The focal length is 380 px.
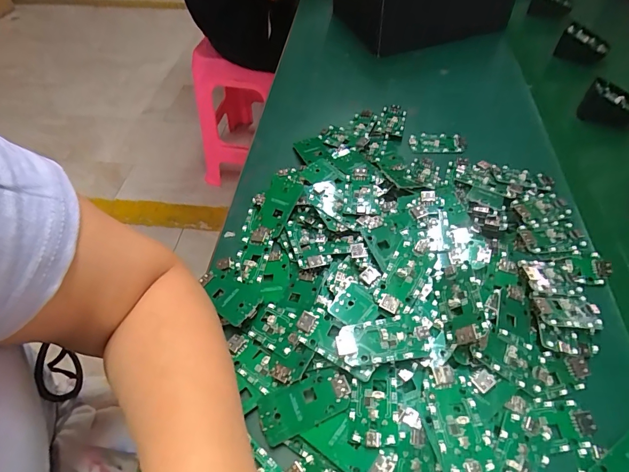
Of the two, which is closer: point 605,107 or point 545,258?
point 545,258

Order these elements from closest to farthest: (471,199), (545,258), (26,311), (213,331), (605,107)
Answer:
(26,311) → (213,331) → (545,258) → (471,199) → (605,107)

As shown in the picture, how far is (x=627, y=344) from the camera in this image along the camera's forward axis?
0.983ft

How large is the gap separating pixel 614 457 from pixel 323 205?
0.27 meters

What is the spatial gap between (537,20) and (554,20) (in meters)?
0.04

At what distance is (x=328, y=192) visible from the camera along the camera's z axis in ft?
1.20

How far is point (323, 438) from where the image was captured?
0.25m

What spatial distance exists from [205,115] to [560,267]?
1.22 m

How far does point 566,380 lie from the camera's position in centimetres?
27.6

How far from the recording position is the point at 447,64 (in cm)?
58.8

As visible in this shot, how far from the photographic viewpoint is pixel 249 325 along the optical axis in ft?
1.00

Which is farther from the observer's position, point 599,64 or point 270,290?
point 599,64

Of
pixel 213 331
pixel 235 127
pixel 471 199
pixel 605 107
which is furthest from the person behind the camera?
pixel 235 127

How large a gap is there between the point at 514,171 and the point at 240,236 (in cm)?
29.4

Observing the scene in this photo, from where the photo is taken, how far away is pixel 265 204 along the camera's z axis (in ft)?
1.24

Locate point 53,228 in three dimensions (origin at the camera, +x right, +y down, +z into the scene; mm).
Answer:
(-128, -4, 188)

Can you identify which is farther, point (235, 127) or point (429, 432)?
point (235, 127)

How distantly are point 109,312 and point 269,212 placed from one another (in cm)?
18.2

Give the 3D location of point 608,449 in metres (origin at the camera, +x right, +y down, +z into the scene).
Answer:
(0.190, 0.138, 0.249)

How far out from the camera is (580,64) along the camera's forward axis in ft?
1.98

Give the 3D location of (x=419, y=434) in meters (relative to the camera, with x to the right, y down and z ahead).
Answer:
(0.067, 0.126, 0.245)

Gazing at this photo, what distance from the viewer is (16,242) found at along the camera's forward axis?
172 millimetres

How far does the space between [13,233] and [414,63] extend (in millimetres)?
565
